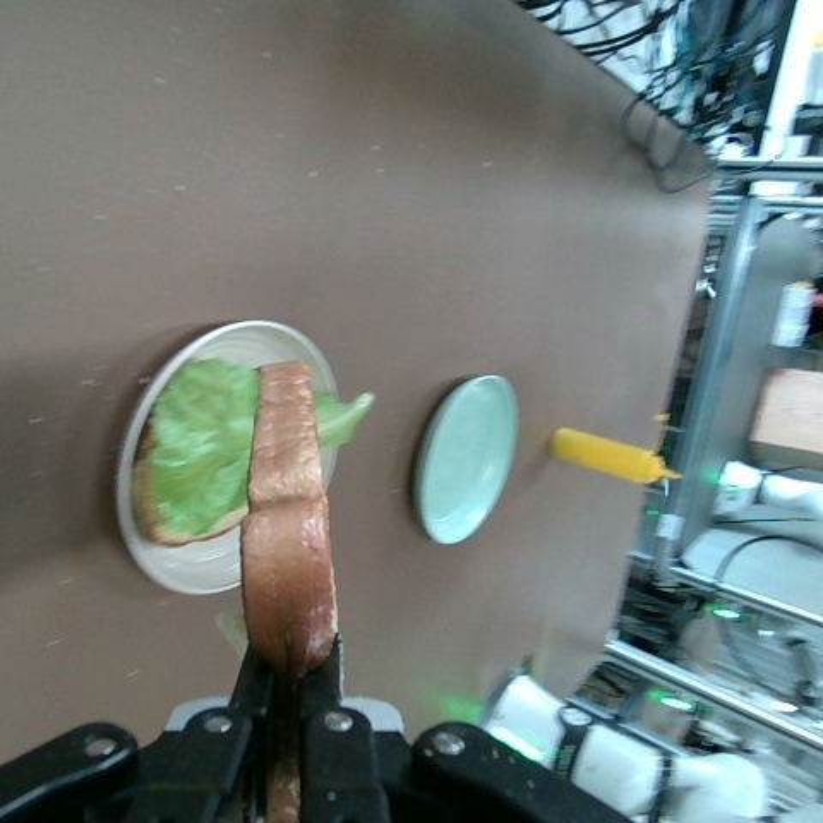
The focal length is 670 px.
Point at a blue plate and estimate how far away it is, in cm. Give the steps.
Location: (468, 446)
Edge pixels: (437, 541), (492, 377)
Span in the image = √((492 − 437)² + (541 − 377)²) = 173 px
Physical span ≈ 19.8 cm
Distance = focal length × physical span ÷ span in the image = 670 × 19.8 ÷ 173 = 76.7 cm
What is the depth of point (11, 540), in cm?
38.0
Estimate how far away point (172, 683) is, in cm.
51.3
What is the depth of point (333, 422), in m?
0.524
